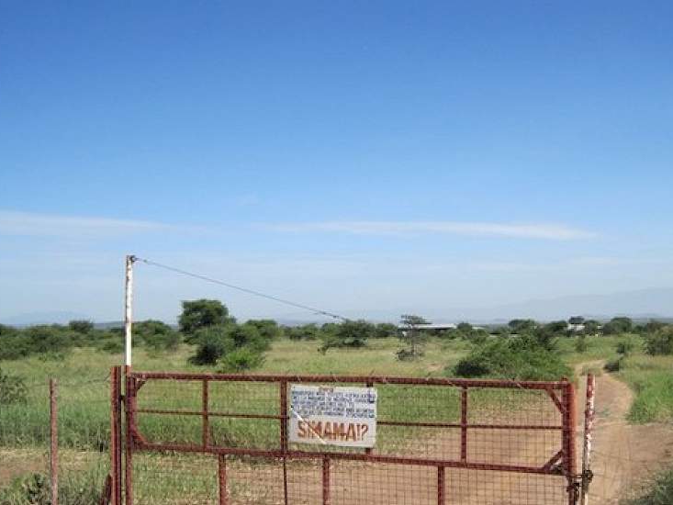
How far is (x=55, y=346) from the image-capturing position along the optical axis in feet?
173

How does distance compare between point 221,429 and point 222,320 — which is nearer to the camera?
point 221,429

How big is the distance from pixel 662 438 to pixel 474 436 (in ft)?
13.2

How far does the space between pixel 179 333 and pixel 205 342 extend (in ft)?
85.3

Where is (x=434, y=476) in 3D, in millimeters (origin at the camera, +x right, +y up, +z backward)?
(1647, -3761, -13270)

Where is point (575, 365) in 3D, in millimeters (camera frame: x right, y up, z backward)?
(12624, -6003, -41542)

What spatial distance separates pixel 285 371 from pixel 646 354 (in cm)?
2404

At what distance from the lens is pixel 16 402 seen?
19727 millimetres

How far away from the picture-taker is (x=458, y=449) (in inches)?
595

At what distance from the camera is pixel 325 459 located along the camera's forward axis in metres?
8.12

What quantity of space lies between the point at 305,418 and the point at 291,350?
152 ft

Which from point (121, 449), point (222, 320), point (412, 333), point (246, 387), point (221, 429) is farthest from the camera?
point (222, 320)

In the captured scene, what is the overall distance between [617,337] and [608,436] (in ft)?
186

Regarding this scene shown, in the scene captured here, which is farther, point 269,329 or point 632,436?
point 269,329

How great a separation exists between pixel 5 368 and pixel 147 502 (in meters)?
28.5

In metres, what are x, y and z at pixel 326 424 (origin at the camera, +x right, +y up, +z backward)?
(-0.10, -1.78, -8.27)

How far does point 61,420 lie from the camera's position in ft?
51.3

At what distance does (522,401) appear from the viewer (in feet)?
74.5

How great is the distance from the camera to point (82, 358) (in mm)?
44158

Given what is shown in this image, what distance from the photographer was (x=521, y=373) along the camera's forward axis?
29594mm

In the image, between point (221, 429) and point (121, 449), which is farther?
point (221, 429)

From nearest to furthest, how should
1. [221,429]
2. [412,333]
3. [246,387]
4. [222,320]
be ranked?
1. [221,429]
2. [246,387]
3. [412,333]
4. [222,320]

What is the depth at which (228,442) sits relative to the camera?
564 inches
